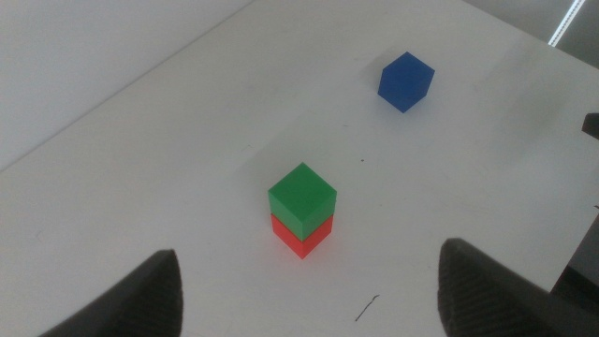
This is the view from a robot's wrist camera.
the green cube depth value: 411 mm
sideways move to the green cube: left by 1 mm
